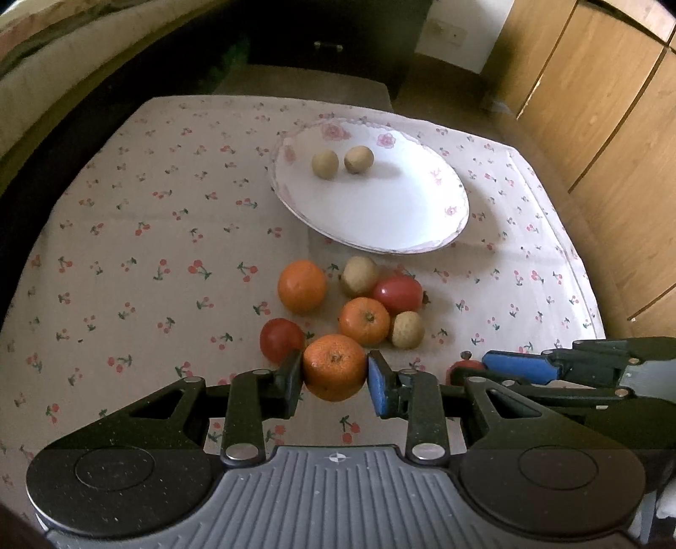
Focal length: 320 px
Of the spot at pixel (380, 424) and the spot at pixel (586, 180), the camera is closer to the spot at pixel (380, 424).
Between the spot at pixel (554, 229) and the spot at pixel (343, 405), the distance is 351 mm.
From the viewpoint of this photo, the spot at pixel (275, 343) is 186 mm away.
